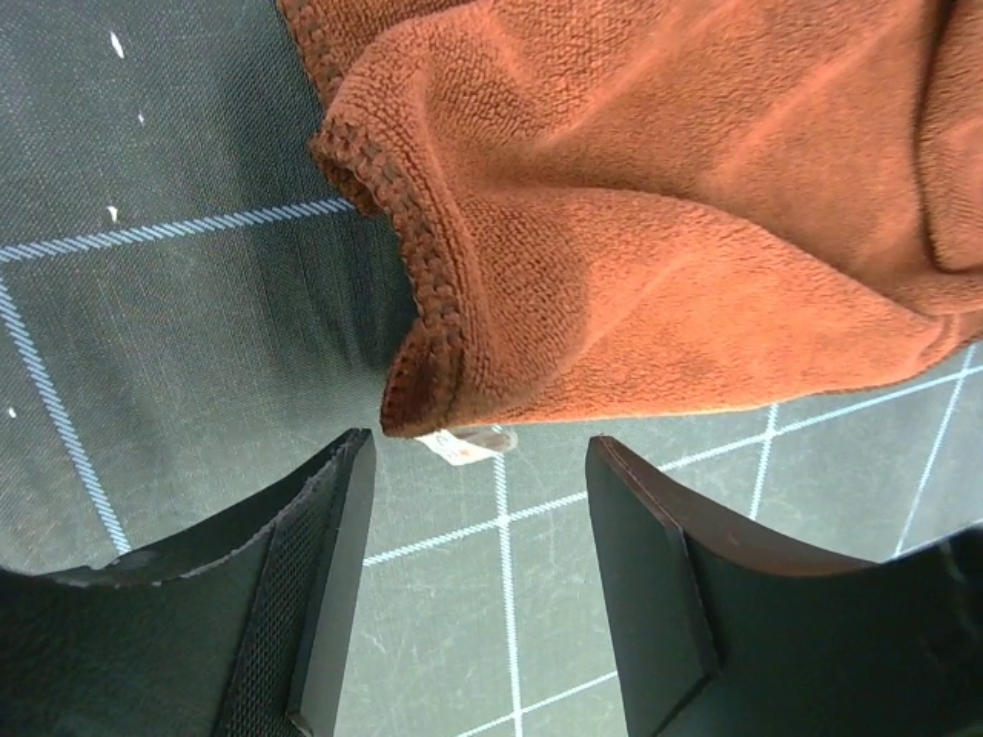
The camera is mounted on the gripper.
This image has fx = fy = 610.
How far must the end effector move forward until its tips are level with the brown towel seen at 661,206?
a: 177 mm
b: 87 mm
c: 361 mm
d: 43 mm
Answer: d
Compared with the jaws, is the brown towel seen at 661,206 on the left or the right?
a: left
b: right
Answer: b
